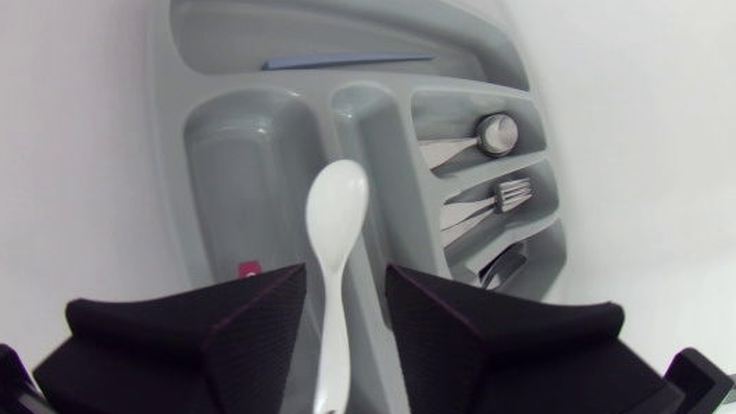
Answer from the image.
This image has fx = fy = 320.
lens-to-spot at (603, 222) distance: 518 mm
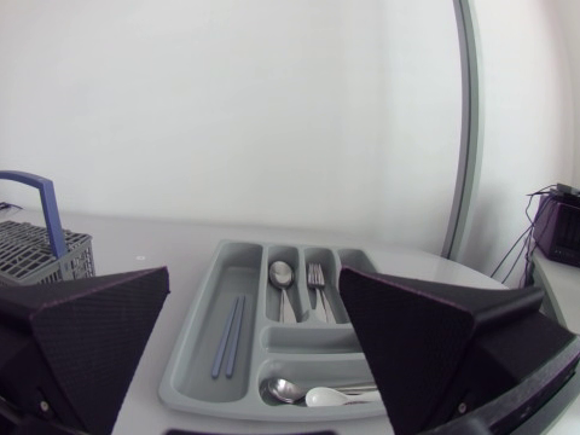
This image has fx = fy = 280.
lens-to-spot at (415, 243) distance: 913 mm
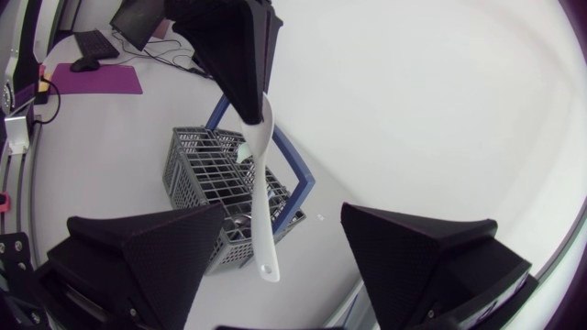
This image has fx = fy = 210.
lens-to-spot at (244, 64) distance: 109 mm
